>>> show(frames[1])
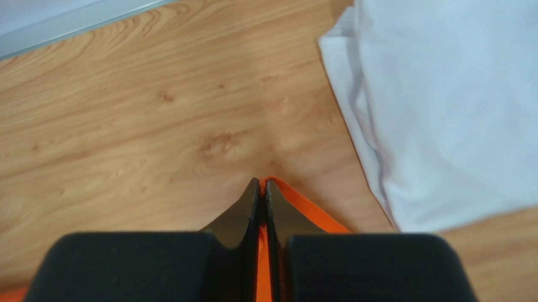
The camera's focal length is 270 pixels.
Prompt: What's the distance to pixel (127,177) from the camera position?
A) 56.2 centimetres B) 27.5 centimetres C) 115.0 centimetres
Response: B

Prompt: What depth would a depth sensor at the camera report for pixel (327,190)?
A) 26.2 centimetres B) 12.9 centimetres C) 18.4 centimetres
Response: A

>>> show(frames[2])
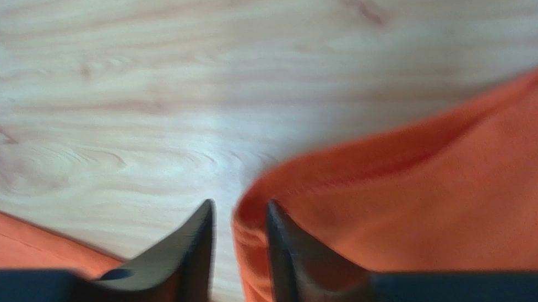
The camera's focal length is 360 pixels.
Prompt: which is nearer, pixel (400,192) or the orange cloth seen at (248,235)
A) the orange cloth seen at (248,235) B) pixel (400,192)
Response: B

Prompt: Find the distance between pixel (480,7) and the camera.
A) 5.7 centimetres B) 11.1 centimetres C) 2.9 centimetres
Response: B

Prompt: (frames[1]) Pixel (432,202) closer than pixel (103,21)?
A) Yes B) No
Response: A

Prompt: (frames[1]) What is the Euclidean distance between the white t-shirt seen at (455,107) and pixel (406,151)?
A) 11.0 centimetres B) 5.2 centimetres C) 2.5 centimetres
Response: B

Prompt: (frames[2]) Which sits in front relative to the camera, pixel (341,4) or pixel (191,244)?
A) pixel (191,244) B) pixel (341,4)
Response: A

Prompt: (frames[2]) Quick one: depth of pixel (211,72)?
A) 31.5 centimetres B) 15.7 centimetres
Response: B

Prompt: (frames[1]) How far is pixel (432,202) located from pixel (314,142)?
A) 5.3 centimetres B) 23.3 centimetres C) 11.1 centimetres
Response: C

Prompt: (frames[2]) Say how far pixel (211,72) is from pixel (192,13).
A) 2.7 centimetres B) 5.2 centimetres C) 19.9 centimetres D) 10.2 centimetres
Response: A

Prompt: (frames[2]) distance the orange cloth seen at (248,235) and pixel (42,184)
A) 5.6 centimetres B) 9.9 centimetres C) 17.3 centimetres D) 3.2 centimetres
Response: C

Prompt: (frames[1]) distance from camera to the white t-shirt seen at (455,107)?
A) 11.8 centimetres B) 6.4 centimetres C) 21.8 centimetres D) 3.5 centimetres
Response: C

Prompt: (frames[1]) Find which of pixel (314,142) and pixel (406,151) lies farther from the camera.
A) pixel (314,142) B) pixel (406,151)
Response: A

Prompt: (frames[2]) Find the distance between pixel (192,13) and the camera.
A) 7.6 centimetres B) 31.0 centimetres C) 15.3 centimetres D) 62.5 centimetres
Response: C

